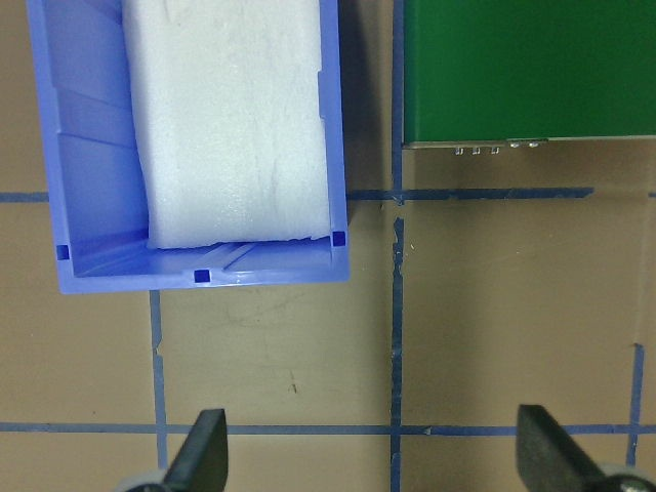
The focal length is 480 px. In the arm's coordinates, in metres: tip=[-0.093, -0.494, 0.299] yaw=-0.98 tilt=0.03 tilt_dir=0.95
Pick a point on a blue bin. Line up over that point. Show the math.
Blue bin: at (98, 209)
Where the gripper would land: (350, 281)
Error right in the image ≈ -0.189 m
Error up in the image ≈ 0.075 m
Image right, in the arm's axes = (cos(yaw), sin(yaw)) = (cos(-0.98), sin(-0.98)) = (0.557, -0.830)
Image up, in the arm's axes = (-sin(yaw), cos(yaw)) = (0.830, 0.557)
Move = error right × image right + error up × image up = -0.189 × (0.557, -0.830) + 0.075 × (0.830, 0.557) = (-0.043, 0.199) m
New position = tip + move = (-0.093, -0.494) + (-0.043, 0.199) = (-0.136, -0.295) m
Length of the move = √((-0.043)² + 0.199²) = 0.204 m
Lined up before the move (within 0.02 m)? 0.204 ≥ 0.02, so no
